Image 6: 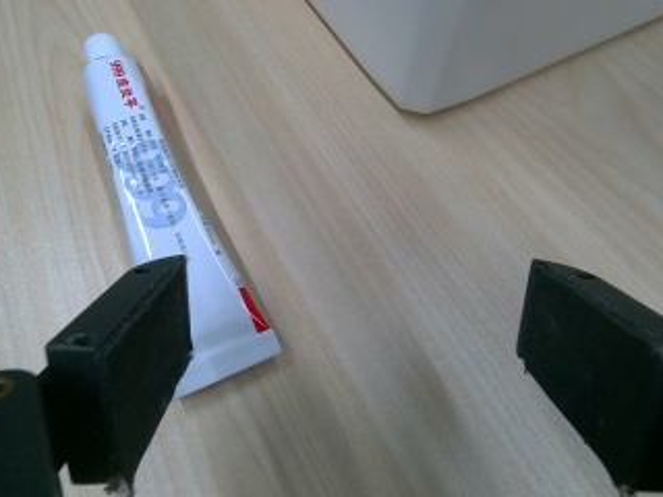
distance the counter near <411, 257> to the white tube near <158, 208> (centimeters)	8
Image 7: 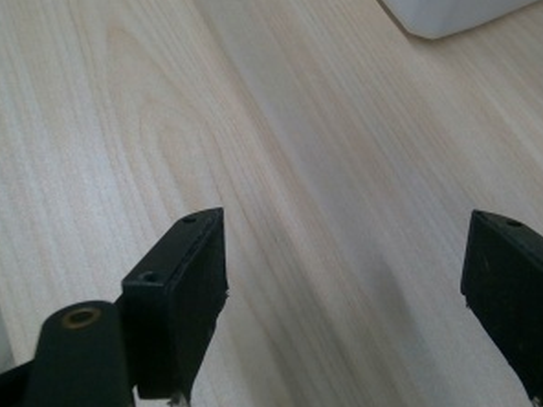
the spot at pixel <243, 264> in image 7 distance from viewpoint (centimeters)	13
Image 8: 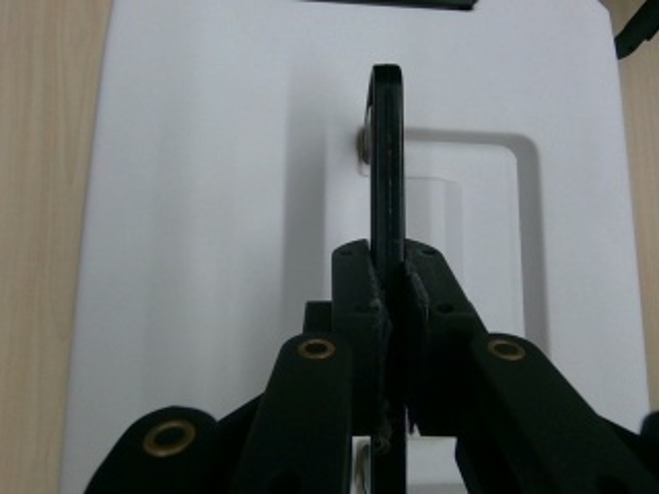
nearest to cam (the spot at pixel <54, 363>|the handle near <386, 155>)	handle near <386, 155>
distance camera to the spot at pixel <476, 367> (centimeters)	7
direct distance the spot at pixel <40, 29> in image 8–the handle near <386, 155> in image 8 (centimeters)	32
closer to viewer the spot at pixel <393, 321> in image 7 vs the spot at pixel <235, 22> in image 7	spot at pixel <393, 321> in image 7
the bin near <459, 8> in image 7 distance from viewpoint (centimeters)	14
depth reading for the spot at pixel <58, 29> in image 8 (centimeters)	31
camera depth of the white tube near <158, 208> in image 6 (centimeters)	13
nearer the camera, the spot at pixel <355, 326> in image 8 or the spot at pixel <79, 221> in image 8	spot at pixel <355, 326> in image 8
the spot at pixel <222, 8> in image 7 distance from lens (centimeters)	17
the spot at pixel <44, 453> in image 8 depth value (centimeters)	27
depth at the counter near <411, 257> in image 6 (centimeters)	15
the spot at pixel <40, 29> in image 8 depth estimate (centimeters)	31
